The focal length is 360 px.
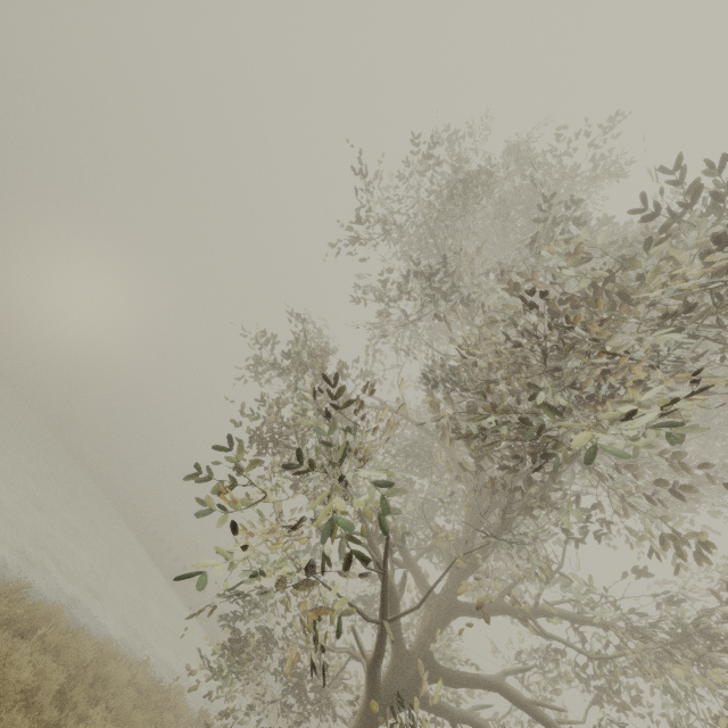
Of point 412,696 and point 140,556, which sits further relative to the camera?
point 140,556

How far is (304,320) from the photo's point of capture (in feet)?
30.0

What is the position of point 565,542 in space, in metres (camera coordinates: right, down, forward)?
(2.94, 2.59, 5.30)

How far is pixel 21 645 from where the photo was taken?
6.78 metres

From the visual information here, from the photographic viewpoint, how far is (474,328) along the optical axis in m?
7.37

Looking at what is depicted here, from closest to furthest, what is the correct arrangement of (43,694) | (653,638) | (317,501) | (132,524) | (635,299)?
(317,501) < (635,299) < (653,638) < (43,694) < (132,524)

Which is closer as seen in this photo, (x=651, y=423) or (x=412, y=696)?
(x=651, y=423)

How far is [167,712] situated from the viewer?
959cm

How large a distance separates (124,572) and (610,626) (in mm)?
25646

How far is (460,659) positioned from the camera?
8906 mm

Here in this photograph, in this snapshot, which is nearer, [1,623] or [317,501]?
[317,501]

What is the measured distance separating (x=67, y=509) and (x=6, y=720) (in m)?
23.7

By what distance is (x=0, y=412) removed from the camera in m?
33.6

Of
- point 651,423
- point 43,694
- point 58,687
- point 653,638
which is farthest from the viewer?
point 58,687

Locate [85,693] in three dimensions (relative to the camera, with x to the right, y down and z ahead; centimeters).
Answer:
(-536, 634, 701)

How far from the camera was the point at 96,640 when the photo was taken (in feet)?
31.8

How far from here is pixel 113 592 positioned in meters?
16.5

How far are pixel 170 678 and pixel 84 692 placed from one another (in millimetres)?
8215

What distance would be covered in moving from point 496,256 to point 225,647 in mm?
11595

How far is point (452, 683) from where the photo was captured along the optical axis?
227 inches
